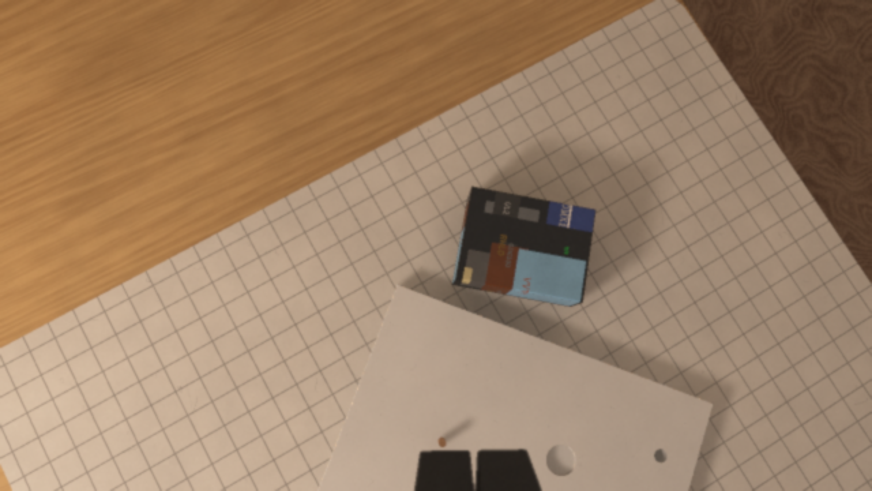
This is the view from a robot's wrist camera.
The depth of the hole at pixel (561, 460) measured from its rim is 0.5 centimetres.
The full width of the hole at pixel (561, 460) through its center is 1.9 centimetres.
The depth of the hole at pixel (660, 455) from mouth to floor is 0.7 centimetres.
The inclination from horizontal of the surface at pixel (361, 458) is 0°.
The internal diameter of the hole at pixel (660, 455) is 0.8 centimetres.
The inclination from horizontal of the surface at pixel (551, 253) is 0°.
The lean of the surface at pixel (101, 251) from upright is 90°.
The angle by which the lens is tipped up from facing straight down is 10°.
